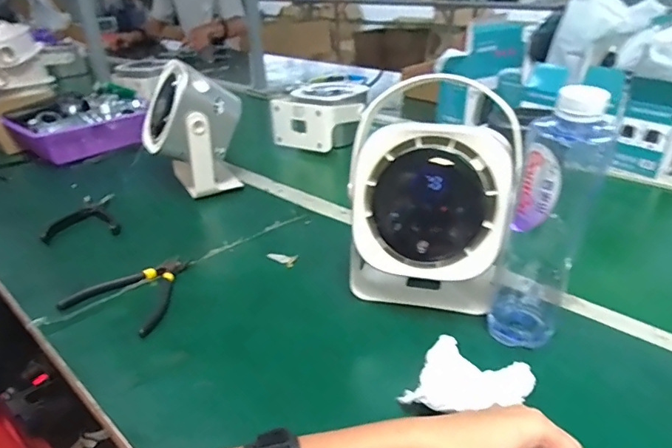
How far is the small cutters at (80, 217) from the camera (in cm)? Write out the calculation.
Endpoints: (40, 237), (120, 226)
Real size ≈ 12.1 cm
Apparent size = √((120 − 40)² + (237 − 226)²) = 81 px
Focal length ≈ 470 px
Depth = focal length × real size ÷ apparent size = 470 × 12.1 ÷ 81 = 70.2 cm
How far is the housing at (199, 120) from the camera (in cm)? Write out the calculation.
Endpoints: (192, 67), (193, 198)
Real size ≈ 21.2 cm
Apparent size = √((193 − 192)² + (198 − 67)²) = 131 px
Depth = focal length × real size ÷ apparent size = 470 × 21.2 ÷ 131 = 76.1 cm
